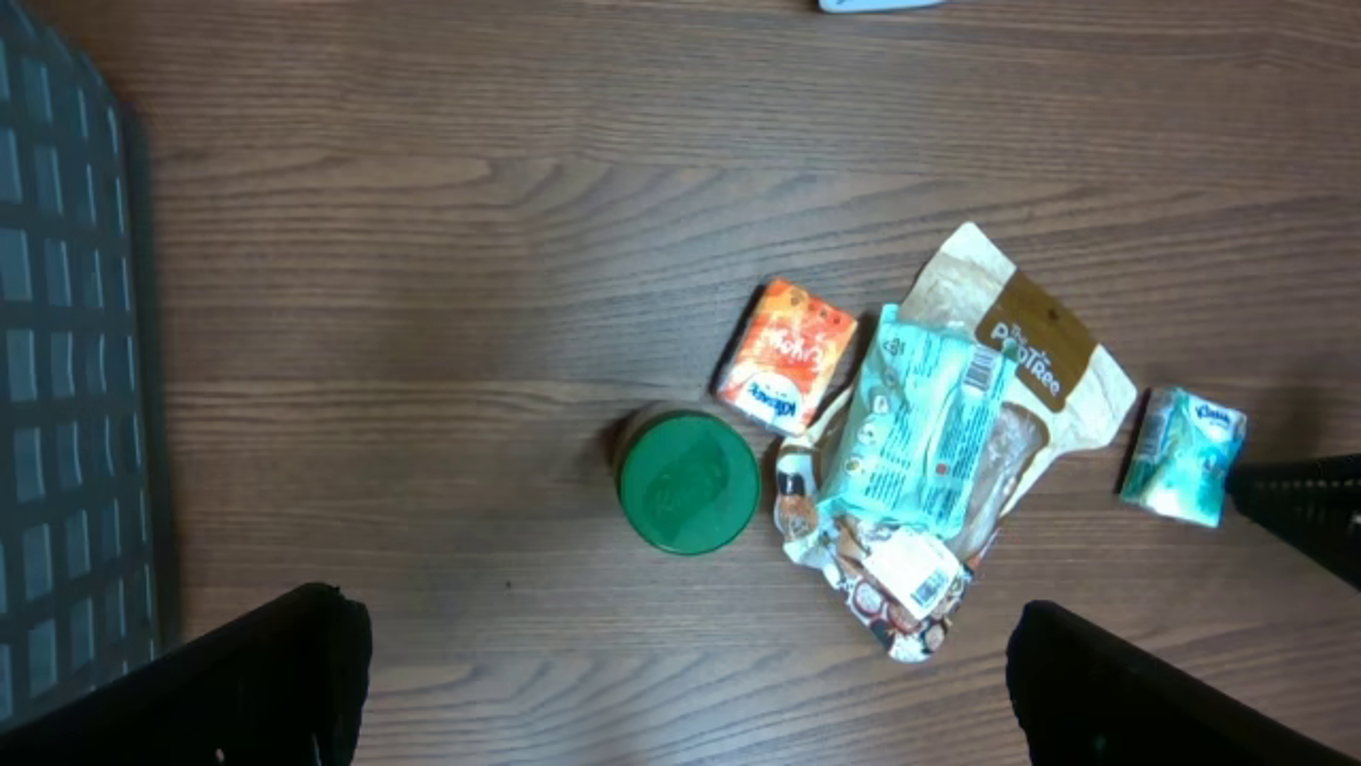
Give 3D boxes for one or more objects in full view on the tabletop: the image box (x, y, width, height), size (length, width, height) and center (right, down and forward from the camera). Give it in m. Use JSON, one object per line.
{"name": "brown and white snack bag", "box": [774, 223, 362, 439], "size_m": [0.221, 0.149, 0.036], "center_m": [0.156, 0.036, 0.403]}

